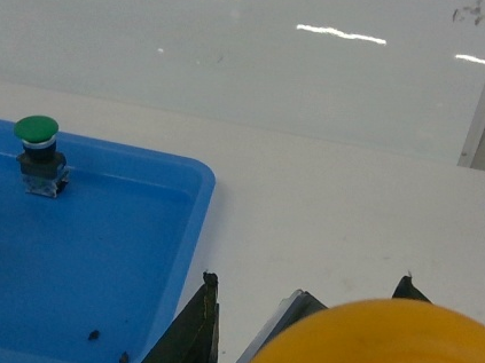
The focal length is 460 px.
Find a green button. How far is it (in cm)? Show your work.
Position in the image: (37, 128)
Edges: (14, 129), (57, 129)
Span in pixels = 57 - 14 = 43 px
Physical span ≈ 3.7 cm
Depth = focal length · physical span / span in pixels = 460 · 3.7 / 43 = 39.6 cm
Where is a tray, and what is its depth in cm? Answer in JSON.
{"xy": [14, 282], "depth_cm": 37.8}
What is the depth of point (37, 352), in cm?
33.6
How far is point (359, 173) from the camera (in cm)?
58.8
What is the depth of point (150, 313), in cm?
37.6
